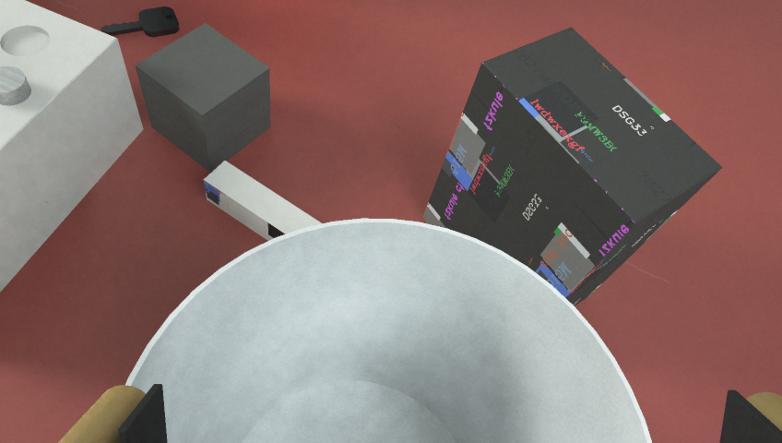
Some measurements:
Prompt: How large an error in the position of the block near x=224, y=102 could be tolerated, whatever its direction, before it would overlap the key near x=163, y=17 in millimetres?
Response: 47

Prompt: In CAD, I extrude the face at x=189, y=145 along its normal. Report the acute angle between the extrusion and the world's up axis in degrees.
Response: 90

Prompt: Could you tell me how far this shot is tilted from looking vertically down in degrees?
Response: 34

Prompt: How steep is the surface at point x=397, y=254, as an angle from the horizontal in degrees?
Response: 86

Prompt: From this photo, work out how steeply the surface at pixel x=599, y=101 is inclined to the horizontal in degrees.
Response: 0

